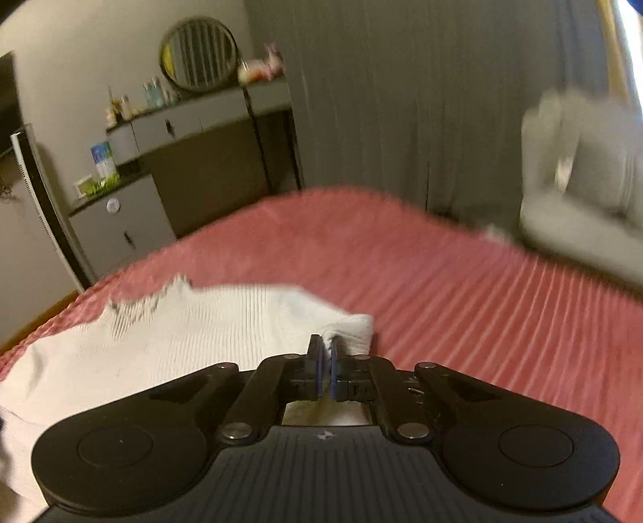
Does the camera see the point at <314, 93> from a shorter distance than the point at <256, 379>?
No.

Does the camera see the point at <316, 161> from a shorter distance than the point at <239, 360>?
No.

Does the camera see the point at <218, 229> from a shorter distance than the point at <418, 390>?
No.

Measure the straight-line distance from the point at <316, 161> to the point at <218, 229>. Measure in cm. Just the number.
109.0

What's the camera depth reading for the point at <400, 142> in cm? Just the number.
98.9

